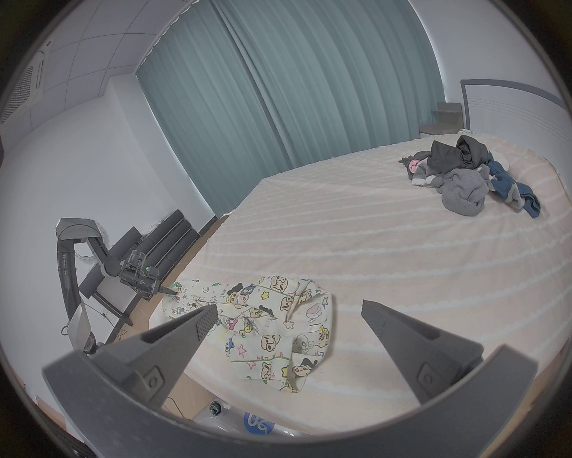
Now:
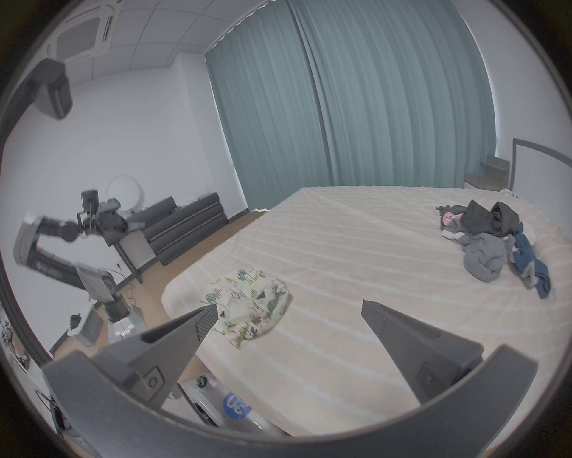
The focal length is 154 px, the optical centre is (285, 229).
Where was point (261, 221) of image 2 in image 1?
[227, 223]
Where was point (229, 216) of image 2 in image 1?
[198, 230]
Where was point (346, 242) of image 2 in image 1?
[317, 217]
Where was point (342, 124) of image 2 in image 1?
[286, 106]
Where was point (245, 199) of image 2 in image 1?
[210, 208]
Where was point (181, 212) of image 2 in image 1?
[148, 240]
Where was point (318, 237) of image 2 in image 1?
[288, 221]
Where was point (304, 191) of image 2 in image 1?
[264, 182]
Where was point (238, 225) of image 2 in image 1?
[207, 235]
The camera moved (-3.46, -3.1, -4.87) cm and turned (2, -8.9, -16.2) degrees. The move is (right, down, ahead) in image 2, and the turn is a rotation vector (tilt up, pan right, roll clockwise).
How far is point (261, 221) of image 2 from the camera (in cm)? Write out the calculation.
In image 1: (227, 223)
Lens distortion: small
Without the rotation = (227, 223) rotated by (-2, 8.9, 16.2) degrees = (256, 217)
Parallax in x = 256 - 261 = -5 px, too small to triangulate
Estimated depth ≈ 104.8 cm
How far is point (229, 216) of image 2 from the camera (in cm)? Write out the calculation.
In image 1: (198, 230)
Lens distortion: too large to triangulate
Estimated depth ≈ 255.6 cm
